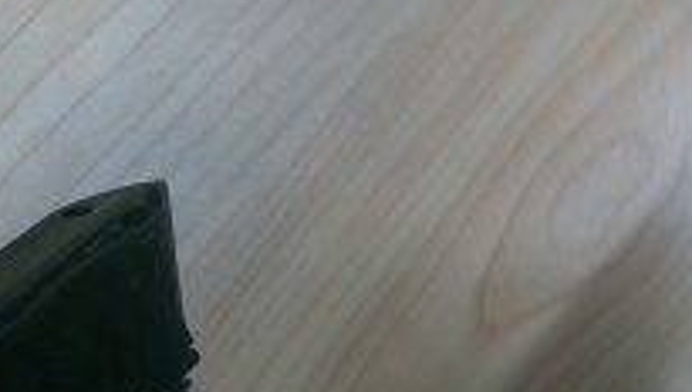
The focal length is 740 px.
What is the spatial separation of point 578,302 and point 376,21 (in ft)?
0.206

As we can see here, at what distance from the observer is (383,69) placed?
0.135m

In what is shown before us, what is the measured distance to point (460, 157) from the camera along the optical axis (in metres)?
0.131

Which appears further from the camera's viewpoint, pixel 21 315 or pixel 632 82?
pixel 632 82

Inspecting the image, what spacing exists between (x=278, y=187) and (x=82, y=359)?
63mm

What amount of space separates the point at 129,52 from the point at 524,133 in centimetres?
7.5

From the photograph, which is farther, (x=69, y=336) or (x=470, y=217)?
(x=470, y=217)

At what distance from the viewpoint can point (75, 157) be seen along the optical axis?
5.67 inches

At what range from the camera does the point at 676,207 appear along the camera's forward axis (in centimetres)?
12.4

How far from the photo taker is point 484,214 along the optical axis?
5.10 inches

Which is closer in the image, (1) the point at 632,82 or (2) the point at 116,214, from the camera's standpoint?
(2) the point at 116,214

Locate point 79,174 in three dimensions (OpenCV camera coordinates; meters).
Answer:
(-0.048, -0.004, 0.144)

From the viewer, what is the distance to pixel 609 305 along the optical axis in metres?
0.125

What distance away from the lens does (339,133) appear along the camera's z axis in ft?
0.444

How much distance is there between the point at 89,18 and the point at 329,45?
1.80 inches

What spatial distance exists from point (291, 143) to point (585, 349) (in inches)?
2.54

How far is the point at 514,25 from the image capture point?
0.131 meters

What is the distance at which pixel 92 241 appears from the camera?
3.22 inches

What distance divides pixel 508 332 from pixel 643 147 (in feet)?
0.135

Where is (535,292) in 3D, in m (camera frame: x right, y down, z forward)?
(0.034, 0.017, 0.127)

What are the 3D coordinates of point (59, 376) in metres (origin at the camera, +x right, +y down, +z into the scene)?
(-0.027, 0.017, 0.074)
